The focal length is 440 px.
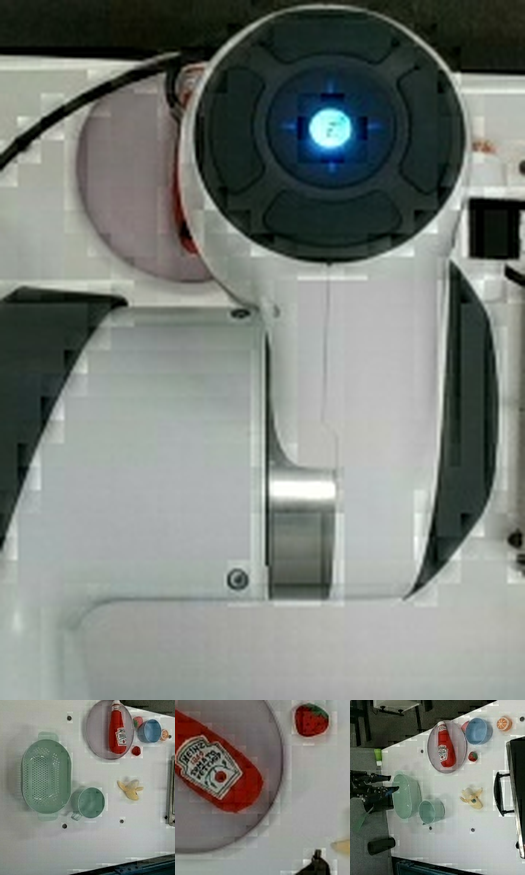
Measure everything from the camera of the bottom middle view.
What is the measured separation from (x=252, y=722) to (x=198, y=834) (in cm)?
16.1

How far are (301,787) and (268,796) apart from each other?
5.1 centimetres

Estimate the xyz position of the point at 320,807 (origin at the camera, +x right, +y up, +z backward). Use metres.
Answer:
(0.078, -0.027, -0.581)

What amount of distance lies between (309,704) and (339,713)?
0.04 metres

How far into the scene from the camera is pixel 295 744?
1.917 ft

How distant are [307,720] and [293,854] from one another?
179 millimetres

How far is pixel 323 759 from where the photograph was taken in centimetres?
58.2

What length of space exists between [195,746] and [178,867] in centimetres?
17.6

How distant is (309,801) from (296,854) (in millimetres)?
72

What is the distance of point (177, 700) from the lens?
1.889ft

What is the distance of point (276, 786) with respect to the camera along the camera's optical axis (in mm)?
561

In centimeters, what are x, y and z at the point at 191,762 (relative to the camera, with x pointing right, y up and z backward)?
(-8.1, 2.9, -51.4)

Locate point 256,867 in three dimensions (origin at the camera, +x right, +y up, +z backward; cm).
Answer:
(-0.8, -10.6, -58.6)

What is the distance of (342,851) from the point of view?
0.58 meters

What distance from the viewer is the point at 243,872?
58.8cm

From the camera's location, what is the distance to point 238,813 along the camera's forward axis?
0.57 metres

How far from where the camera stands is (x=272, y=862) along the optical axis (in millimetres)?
584

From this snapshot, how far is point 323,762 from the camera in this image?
1.909 ft
